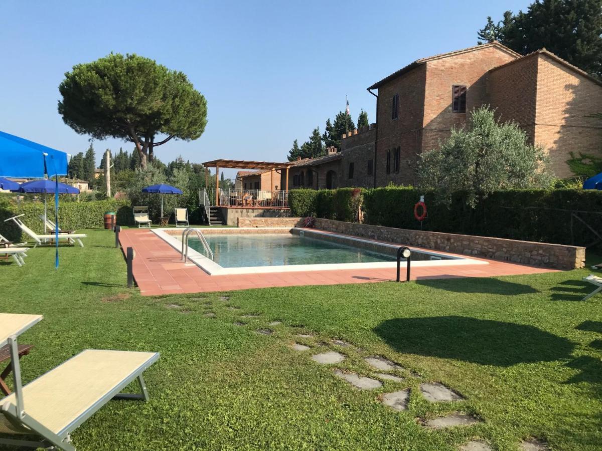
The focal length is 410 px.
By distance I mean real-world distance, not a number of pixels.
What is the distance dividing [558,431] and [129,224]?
894 inches

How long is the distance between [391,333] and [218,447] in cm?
255

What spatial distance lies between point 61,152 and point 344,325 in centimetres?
614

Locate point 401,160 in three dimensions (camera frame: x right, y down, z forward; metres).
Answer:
(5.60, -3.66, 22.98)

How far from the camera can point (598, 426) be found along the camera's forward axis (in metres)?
2.66

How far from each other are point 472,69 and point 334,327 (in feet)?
68.1

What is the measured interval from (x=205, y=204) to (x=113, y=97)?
9131mm

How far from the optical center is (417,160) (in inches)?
840

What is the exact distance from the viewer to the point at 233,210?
2394 centimetres

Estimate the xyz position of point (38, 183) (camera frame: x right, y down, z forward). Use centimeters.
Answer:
(-896, -145, 1402)

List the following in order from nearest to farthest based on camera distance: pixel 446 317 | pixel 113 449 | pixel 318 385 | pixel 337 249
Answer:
1. pixel 113 449
2. pixel 318 385
3. pixel 446 317
4. pixel 337 249

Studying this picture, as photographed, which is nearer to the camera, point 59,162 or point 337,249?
point 59,162

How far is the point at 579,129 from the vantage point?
19.1 metres

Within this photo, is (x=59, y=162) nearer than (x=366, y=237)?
Yes

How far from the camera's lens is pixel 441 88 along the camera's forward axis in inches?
826

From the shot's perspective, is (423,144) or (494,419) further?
(423,144)

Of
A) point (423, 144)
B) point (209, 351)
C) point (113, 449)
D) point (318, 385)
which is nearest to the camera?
point (113, 449)

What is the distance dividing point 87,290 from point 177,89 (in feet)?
83.0

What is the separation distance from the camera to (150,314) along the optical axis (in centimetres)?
509

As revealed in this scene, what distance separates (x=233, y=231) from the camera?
2047 cm

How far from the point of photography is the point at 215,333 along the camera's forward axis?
4.38 metres

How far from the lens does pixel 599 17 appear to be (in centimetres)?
2589

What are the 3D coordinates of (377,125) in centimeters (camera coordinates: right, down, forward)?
(485, -638, 2605)
